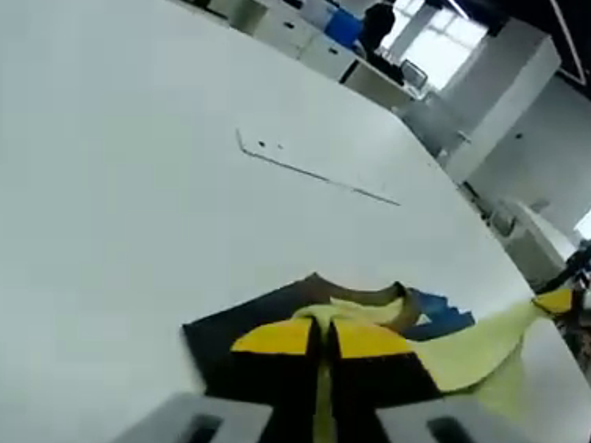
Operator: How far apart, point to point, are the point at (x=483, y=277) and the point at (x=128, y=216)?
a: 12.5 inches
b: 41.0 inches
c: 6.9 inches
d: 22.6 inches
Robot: d
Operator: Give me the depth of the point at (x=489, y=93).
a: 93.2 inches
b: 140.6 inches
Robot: b
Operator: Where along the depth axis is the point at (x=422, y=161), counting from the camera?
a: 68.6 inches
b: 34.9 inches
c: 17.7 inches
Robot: b
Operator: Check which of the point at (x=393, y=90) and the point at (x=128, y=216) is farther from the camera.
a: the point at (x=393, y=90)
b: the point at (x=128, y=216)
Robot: a
